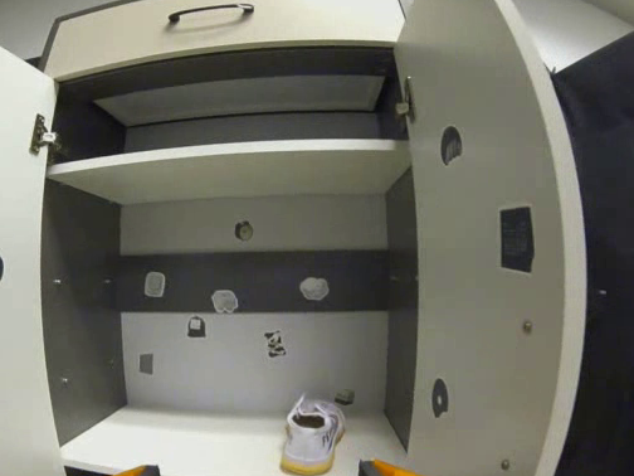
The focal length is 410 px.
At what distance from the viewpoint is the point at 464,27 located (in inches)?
10.32

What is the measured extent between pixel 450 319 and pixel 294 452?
273mm

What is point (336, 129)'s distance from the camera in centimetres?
74.1

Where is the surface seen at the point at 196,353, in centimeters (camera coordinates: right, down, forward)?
(-21.9, 23.9, 68.8)

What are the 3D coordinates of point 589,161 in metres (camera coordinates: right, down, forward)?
(0.802, -0.278, 0.970)

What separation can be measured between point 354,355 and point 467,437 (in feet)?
1.454

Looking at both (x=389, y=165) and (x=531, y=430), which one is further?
(x=389, y=165)

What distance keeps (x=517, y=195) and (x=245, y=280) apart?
0.559 meters

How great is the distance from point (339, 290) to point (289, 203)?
199mm

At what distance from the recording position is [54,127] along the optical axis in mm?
454

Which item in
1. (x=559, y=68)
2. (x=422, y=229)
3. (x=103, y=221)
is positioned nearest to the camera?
(x=422, y=229)

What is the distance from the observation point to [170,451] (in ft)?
1.523

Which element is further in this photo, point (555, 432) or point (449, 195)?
point (449, 195)

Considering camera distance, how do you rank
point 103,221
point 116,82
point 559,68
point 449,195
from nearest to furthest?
point 449,195, point 116,82, point 103,221, point 559,68

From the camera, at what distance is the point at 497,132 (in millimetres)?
247

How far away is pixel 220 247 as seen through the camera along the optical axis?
2.363ft

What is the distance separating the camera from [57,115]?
45.8 cm

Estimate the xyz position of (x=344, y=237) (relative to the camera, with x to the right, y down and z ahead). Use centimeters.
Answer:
(4.9, -0.2, 72.9)

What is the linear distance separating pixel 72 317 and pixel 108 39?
0.470 metres

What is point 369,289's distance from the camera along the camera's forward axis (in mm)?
714

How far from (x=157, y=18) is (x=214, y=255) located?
473mm

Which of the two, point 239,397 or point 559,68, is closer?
point 239,397

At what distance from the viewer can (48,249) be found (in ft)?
1.486
